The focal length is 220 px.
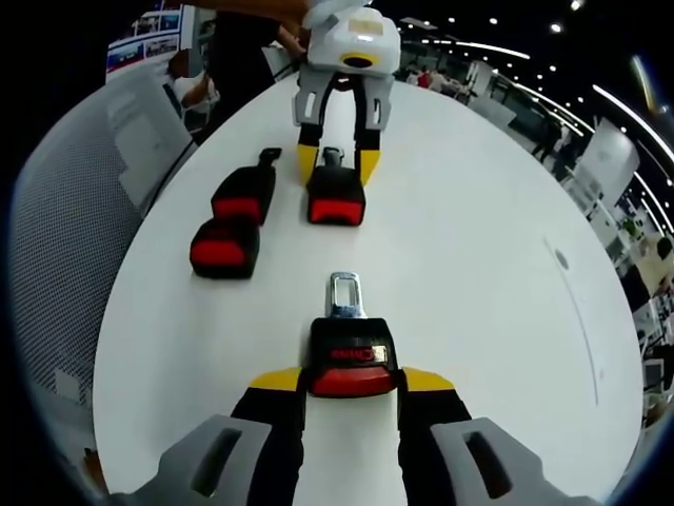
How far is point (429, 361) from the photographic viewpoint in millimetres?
149

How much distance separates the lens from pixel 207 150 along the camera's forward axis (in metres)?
0.28

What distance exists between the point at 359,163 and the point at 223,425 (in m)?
0.24

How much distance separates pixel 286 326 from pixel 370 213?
0.470ft

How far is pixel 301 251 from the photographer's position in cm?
19.0

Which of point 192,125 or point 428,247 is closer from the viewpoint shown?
point 428,247

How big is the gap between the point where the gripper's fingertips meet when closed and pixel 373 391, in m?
0.02

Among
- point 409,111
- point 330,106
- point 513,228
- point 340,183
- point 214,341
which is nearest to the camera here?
point 214,341

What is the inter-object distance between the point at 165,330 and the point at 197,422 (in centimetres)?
7.4

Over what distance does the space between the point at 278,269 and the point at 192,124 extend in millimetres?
2257

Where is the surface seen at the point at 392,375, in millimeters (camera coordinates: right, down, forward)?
(25, 62, 108)

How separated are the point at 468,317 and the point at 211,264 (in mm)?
217

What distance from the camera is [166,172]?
0.24 meters

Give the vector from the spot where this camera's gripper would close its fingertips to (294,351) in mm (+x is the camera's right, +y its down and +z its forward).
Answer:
(-39, -1, 15)

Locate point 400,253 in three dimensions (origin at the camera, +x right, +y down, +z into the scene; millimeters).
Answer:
(52, -8, 206)

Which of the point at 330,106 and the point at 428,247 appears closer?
the point at 428,247

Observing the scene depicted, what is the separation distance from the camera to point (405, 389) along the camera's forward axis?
0.08 m

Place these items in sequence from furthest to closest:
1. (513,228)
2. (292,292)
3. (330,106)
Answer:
1. (330,106)
2. (513,228)
3. (292,292)

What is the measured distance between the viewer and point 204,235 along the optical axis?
0.14 m

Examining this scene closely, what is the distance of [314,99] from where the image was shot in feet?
0.59

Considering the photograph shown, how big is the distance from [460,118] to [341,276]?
914 millimetres

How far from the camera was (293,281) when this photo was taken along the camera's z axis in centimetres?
17.2

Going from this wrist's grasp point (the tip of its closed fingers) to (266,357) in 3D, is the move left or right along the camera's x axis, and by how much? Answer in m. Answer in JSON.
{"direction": "left", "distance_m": 0.057}

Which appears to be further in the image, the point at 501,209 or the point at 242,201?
the point at 501,209

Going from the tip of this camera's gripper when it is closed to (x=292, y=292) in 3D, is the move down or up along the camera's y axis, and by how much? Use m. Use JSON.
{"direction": "up", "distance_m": 0.038}

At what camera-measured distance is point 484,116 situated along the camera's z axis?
3.386ft

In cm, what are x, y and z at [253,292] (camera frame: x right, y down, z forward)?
(-7.1, 2.4, 16.1)
